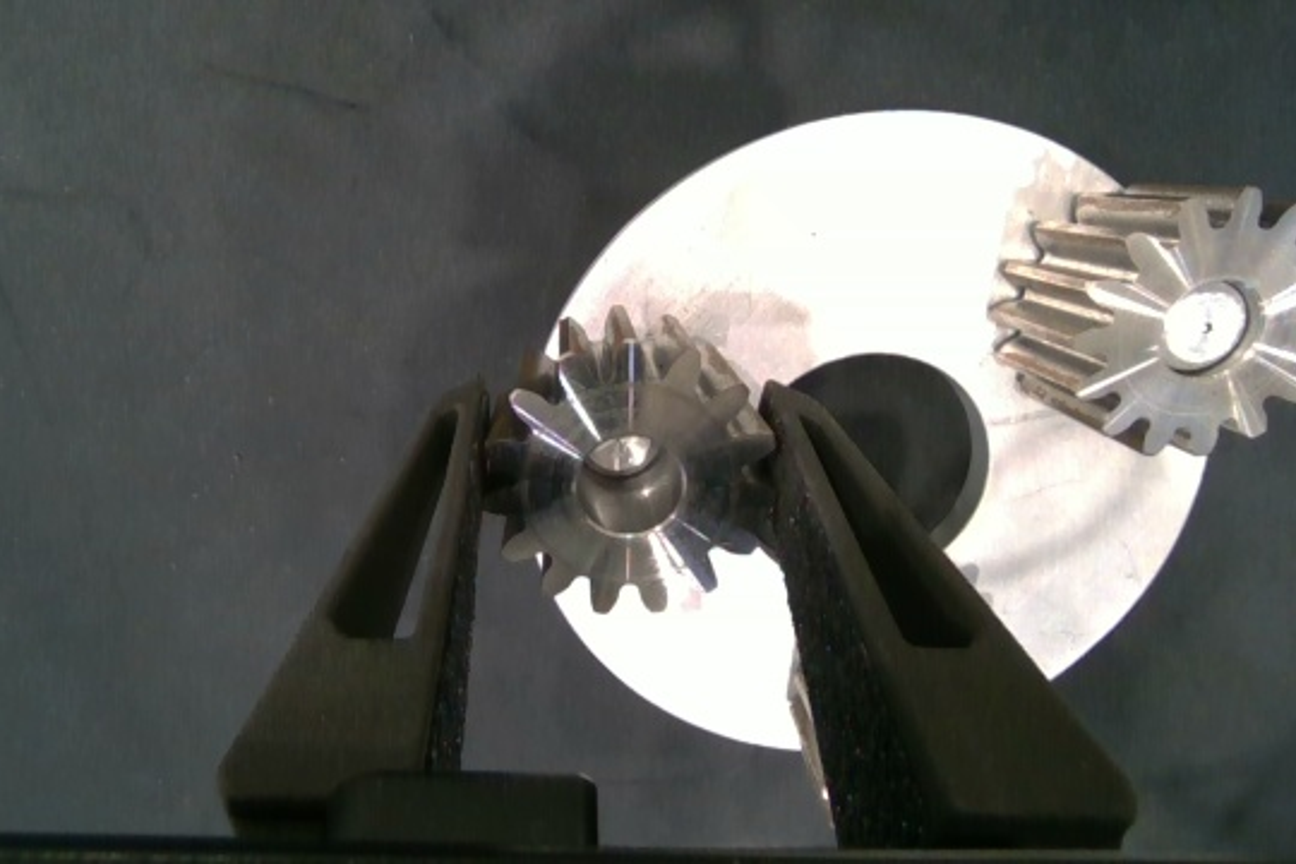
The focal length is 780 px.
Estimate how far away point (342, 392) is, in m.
0.161
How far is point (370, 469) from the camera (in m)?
0.166
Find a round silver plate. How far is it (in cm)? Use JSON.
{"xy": [822, 250], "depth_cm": 14.4}
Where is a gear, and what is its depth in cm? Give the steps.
Location: (634, 452)
Edges: (597, 610), (655, 333)
Size in pixels = sqrt((655 - 597)**2 + (610 - 333)**2) = 283 px
True size ~ 4.2 cm
Depth = focal length * true size / size in pixels = 780 * 4.2 / 283 = 11.6 cm
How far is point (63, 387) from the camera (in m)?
0.161
